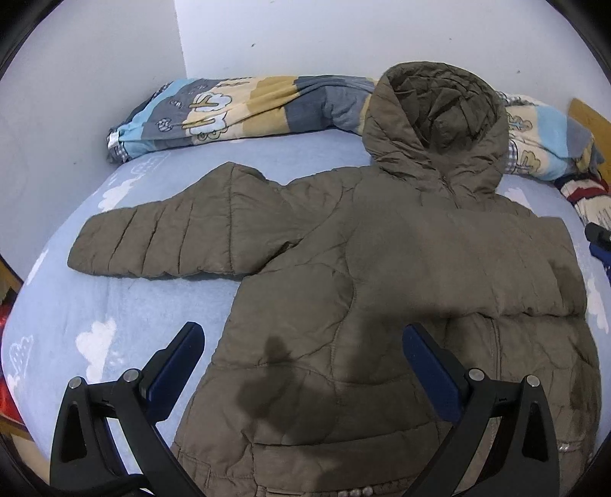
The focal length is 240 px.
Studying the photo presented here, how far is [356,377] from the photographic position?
15.9cm

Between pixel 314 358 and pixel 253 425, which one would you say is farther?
pixel 314 358

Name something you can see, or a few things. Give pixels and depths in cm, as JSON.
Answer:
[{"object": "bed", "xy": [126, 306], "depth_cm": 23.8}, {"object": "brown hooded jacket", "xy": [401, 275], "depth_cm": 19.1}]

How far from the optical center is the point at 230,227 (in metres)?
0.25

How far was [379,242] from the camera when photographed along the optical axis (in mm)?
234

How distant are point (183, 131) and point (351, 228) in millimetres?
525

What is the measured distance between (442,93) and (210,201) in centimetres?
43.4

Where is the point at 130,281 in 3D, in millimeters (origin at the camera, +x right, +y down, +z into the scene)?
(-244, 36, 264)

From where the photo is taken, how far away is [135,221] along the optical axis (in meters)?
0.31

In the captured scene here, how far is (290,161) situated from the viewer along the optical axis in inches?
16.91

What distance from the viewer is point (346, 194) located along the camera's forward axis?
0.31 m

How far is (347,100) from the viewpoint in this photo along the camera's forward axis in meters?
0.44

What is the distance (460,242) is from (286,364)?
0.603 feet

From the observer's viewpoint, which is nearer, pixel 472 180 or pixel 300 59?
pixel 472 180

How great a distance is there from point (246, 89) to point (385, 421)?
2.455 ft

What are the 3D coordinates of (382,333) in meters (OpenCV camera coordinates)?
(0.064, 0.063, 0.178)

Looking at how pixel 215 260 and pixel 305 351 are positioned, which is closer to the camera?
pixel 305 351

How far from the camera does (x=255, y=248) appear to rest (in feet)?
0.76
